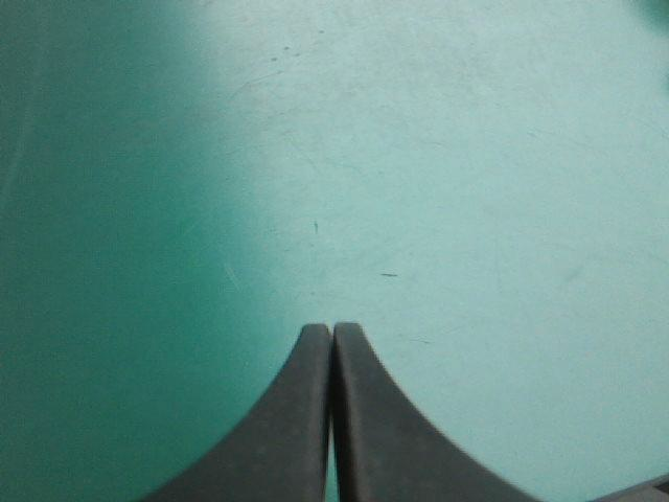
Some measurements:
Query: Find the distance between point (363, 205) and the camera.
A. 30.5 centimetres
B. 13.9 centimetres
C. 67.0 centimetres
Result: A
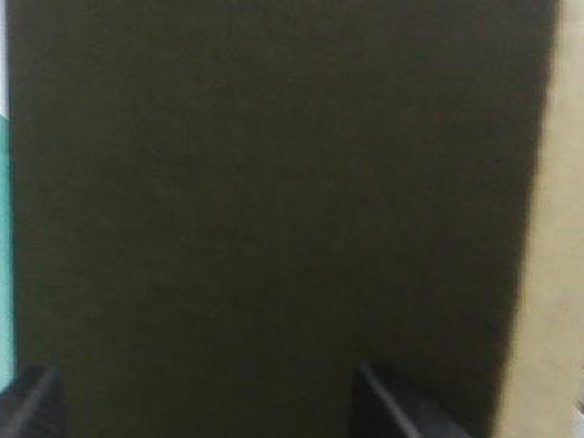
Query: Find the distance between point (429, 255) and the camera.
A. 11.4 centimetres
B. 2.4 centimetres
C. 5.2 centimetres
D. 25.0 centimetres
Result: A
